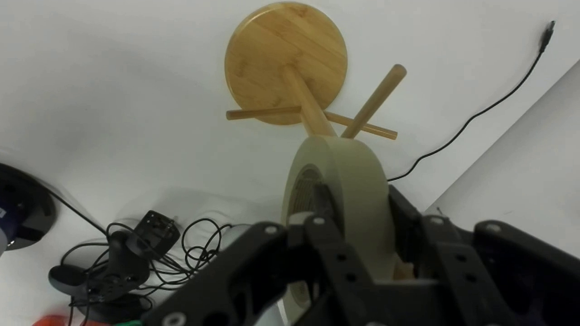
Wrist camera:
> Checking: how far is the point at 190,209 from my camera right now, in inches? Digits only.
21.8
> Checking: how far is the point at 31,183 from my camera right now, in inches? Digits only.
18.0
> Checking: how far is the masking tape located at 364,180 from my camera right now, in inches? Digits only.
6.4
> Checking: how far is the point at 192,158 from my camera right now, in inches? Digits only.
19.6
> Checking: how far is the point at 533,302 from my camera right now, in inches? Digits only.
4.1
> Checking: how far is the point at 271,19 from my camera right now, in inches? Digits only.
15.7
